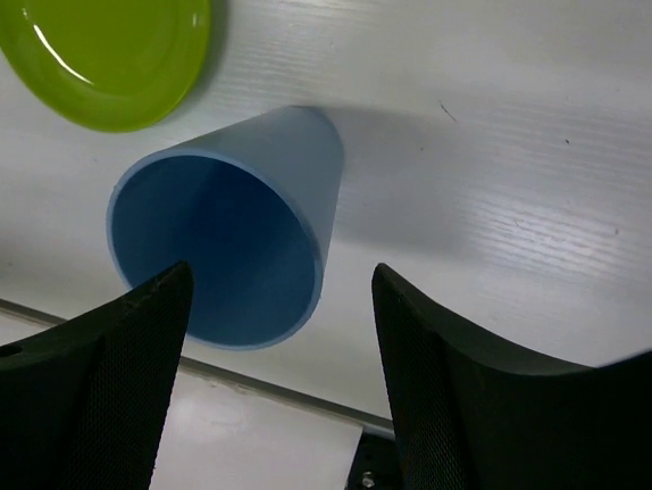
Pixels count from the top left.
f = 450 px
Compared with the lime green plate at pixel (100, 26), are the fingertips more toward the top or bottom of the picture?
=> bottom
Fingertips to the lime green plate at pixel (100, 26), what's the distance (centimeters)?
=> 21 cm
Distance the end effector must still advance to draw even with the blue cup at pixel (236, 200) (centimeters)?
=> 8 cm
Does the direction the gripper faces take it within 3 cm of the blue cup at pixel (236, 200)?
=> nope
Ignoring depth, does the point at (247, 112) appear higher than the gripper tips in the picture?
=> yep
